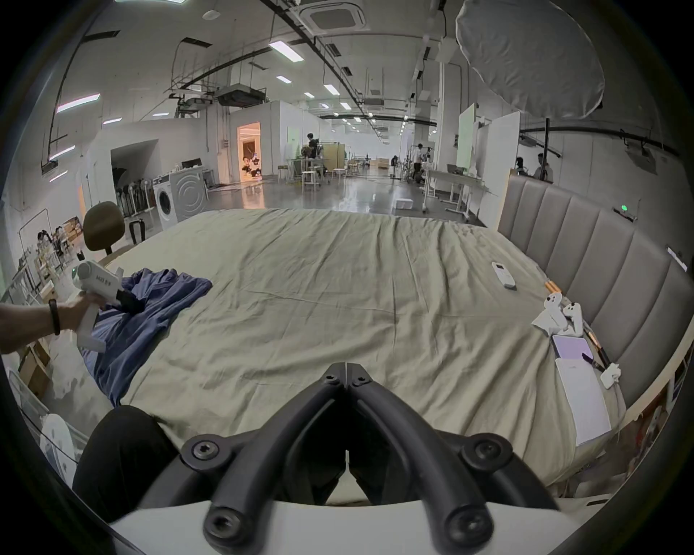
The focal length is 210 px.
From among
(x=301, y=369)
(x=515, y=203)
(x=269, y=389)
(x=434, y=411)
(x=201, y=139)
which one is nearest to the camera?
(x=434, y=411)

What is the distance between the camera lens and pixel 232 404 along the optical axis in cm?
23.0

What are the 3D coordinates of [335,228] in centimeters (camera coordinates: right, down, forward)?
(-4.9, -20.2, 82.7)

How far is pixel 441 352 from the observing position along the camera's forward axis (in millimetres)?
325

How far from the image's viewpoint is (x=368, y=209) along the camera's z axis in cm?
324.1

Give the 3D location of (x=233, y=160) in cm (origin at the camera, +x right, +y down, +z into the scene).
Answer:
(-430.0, -442.9, 617.7)

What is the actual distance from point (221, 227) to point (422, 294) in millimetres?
922

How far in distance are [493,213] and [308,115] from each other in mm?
7404

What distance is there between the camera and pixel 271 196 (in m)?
4.106

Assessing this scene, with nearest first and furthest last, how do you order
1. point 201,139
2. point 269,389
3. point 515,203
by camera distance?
point 269,389, point 515,203, point 201,139

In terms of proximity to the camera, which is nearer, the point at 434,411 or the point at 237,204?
the point at 434,411

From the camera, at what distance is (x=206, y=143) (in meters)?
5.313

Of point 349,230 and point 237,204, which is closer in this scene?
point 349,230

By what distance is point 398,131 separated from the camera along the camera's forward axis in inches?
234.49

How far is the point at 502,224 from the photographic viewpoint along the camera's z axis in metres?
0.893

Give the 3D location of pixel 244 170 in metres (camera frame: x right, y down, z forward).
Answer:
(-3.875, -4.045, 6.406)

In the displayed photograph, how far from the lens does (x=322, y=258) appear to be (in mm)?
597

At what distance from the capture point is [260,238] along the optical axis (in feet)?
2.367

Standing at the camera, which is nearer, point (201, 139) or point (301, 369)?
point (301, 369)

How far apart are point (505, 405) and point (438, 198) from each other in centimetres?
511.9

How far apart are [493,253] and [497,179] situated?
2536mm

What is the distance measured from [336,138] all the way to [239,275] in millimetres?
7801

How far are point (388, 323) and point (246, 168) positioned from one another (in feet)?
27.172
